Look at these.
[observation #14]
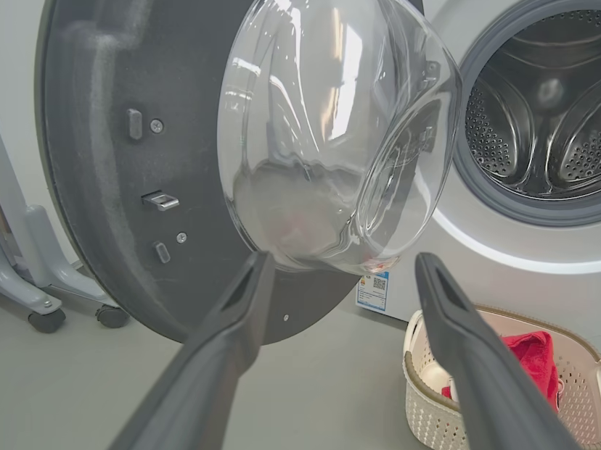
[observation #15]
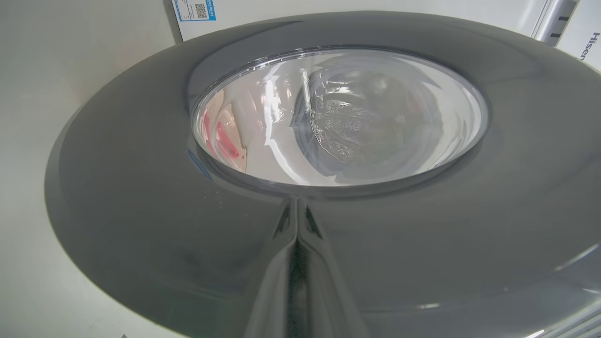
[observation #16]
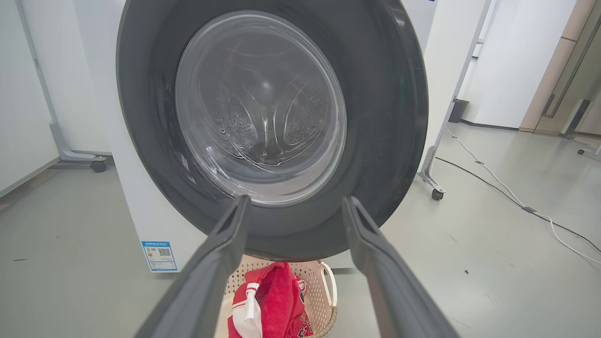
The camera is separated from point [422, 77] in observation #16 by 23.5 centimetres.
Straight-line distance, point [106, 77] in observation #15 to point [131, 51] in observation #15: 7.3 centimetres.
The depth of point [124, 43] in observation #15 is 41.4 centimetres.
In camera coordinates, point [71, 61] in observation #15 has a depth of 34.5 centimetres.
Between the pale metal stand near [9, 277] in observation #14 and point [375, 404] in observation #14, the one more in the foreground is point [375, 404] in observation #14.
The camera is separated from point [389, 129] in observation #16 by 26.6 centimetres.
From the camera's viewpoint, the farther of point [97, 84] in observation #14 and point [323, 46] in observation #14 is point [323, 46] in observation #14.
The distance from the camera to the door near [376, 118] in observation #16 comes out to 27.1 centimetres.
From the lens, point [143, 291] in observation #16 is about 51.3 centimetres away.
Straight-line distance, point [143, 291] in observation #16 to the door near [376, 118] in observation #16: 60.9 centimetres.
